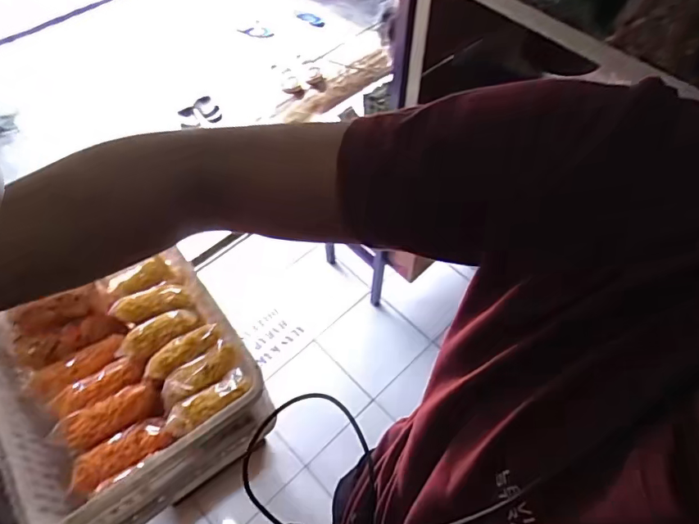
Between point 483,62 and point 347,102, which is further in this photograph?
point 347,102

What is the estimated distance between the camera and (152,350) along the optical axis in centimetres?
90.4

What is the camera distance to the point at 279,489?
1.383m

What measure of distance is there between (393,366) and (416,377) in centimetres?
8.5

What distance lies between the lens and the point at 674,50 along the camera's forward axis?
585 millimetres

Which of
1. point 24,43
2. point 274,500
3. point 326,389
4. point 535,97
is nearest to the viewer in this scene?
point 535,97

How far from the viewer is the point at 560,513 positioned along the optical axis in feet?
0.786

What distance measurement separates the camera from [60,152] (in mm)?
2271

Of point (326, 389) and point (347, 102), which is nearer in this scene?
point (326, 389)

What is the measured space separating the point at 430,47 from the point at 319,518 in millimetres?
1271

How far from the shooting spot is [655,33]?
584 millimetres

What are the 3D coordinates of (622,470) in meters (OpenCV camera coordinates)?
(0.122, 0.093, 0.211)

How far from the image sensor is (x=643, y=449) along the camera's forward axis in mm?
206

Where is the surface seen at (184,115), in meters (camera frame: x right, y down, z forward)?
(-0.755, -0.670, 2.174)

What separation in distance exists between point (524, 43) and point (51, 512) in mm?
1204

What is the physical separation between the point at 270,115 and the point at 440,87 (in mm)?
1393

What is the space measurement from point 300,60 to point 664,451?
7.798 feet

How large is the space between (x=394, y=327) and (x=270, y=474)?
2.052 ft

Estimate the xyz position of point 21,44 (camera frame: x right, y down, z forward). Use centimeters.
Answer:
(-156.1, -103.6, 225.9)

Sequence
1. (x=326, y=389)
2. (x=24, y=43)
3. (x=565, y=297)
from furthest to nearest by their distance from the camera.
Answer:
(x=24, y=43) > (x=326, y=389) > (x=565, y=297)

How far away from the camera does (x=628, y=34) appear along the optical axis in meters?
0.596

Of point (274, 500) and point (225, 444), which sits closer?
point (225, 444)

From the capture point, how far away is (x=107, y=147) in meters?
0.310
